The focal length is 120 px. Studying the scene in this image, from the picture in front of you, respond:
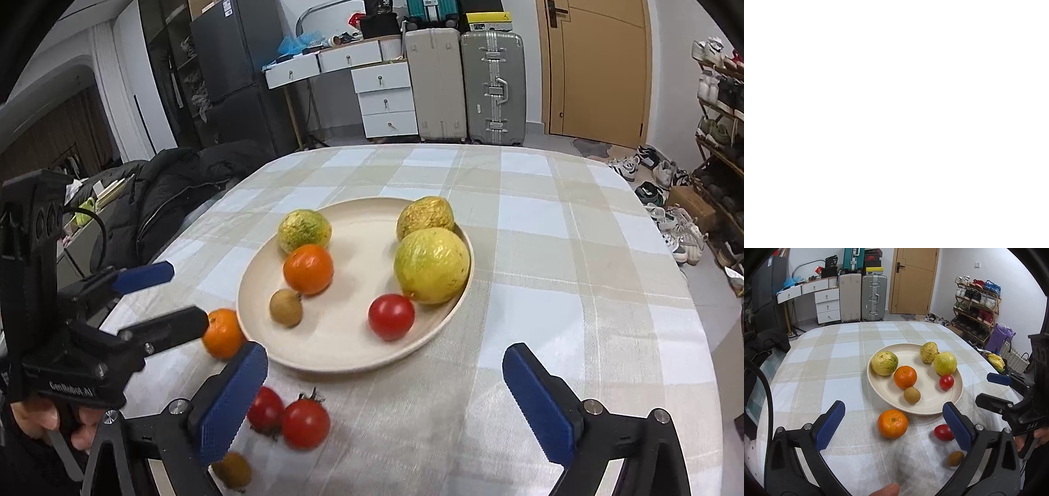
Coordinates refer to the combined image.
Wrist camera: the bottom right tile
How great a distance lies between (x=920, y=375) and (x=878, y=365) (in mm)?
96

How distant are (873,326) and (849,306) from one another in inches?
49.14

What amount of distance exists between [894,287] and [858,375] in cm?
210.0

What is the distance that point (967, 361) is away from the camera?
1.050 ft

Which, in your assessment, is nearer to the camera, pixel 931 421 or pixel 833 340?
pixel 931 421

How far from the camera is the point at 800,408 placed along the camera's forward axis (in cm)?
15.1

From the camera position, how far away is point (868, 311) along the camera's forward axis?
1.479m

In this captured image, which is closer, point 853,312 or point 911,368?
point 911,368

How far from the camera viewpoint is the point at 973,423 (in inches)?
6.47

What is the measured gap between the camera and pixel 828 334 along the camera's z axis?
0.355 meters

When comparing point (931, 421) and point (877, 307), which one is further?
point (877, 307)

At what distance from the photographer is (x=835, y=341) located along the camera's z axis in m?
0.324

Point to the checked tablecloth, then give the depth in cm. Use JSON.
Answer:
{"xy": [820, 366], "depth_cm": 23.7}

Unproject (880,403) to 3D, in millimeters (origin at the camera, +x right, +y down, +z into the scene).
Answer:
(-22, 60, 189)

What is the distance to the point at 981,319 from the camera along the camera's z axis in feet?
3.455

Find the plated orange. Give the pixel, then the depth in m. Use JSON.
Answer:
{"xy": [905, 377], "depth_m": 0.194}

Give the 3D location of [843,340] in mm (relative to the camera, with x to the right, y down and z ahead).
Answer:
(-153, -83, 333)

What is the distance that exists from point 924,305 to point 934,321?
1.808ft

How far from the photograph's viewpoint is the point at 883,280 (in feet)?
4.019
